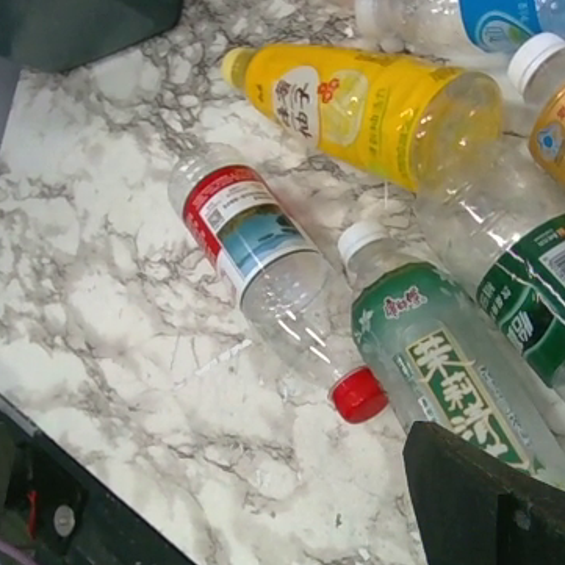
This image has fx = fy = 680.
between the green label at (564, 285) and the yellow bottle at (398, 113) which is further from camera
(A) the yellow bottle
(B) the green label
(A) the yellow bottle
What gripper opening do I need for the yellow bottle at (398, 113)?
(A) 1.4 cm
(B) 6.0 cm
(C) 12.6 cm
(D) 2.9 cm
(B) 6.0 cm
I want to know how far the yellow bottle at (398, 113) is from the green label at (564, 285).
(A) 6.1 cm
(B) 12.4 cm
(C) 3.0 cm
(B) 12.4 cm
